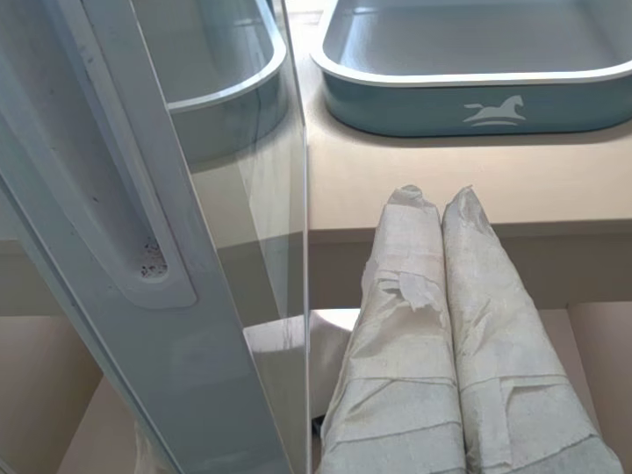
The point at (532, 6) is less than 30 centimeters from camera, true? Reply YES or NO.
NO

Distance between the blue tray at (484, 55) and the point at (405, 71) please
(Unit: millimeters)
100

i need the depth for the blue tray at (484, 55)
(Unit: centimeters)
65.9

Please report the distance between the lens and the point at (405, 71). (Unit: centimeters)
64.6

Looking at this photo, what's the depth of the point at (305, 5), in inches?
33.0

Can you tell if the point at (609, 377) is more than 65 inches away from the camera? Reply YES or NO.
NO

